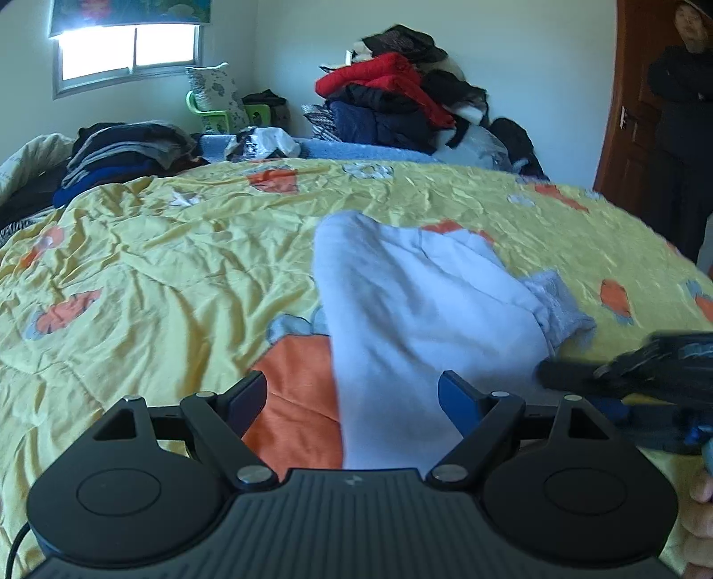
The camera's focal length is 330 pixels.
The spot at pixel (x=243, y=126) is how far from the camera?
~189.7 cm
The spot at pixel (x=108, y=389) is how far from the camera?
~17.3 cm
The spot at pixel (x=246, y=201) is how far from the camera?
~41.3 cm
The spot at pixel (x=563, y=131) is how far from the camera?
~154.2 cm
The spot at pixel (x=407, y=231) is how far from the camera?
~31.8 cm
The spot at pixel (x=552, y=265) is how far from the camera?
~34.5 cm
